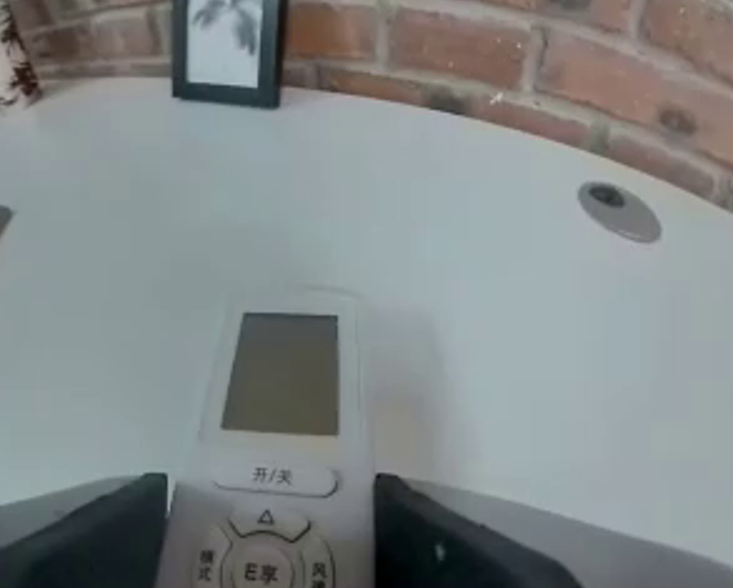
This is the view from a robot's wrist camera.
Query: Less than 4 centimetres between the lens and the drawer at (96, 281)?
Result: Not visible.
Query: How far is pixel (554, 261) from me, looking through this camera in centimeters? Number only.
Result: 19.8
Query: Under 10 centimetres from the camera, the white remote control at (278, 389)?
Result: Yes.
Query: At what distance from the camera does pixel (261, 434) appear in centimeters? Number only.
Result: 7.8
